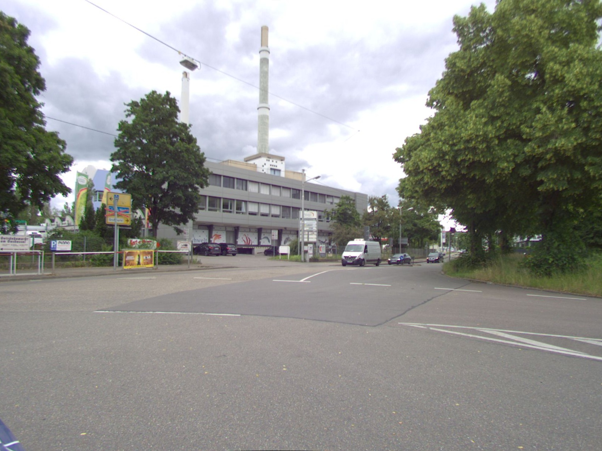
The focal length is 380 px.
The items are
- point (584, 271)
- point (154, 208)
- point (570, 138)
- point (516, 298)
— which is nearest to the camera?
point (516, 298)

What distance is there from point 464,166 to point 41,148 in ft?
64.2

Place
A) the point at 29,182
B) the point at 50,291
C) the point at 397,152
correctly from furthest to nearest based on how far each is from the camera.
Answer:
1. the point at 397,152
2. the point at 29,182
3. the point at 50,291

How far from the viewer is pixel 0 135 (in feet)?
50.8

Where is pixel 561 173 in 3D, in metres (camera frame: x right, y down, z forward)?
(9.53, -1.87, 14.39)

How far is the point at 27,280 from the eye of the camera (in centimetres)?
1366

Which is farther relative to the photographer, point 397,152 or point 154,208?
point 397,152

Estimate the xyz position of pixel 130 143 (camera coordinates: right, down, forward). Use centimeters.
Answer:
(-1118, -524, 2390)

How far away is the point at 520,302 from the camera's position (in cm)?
1040

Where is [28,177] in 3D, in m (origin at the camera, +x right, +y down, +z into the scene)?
(-16.15, -2.78, 21.22)

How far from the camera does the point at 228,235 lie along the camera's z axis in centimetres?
5686

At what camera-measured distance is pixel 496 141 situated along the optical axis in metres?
15.2

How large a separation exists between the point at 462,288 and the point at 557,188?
16.6 feet

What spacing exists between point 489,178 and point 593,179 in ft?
11.1

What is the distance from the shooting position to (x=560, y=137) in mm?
13747

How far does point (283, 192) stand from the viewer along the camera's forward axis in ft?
206

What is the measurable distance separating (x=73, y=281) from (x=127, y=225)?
310 inches

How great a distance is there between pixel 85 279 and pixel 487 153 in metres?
16.9

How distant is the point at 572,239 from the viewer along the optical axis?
16.4 metres

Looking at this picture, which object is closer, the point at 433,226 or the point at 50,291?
the point at 50,291

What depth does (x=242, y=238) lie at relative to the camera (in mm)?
58841

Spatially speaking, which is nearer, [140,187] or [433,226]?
[140,187]

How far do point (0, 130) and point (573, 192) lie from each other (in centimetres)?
2367
